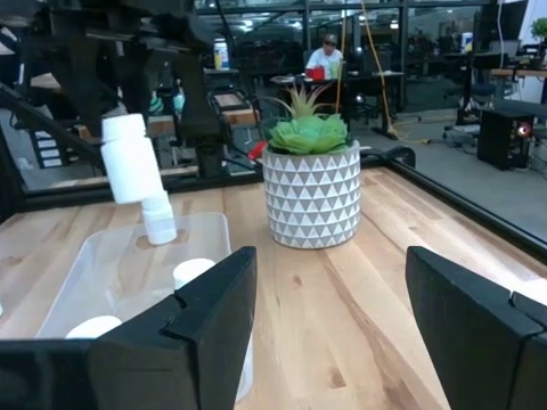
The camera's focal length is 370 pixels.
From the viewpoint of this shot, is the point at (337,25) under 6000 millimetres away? Yes.
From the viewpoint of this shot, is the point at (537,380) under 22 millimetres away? No.
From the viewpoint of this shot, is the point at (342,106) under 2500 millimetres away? No.
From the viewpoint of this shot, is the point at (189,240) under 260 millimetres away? No.
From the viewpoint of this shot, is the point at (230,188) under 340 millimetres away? No.
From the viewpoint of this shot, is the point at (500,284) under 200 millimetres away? No.
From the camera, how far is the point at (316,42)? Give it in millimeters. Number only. 3952
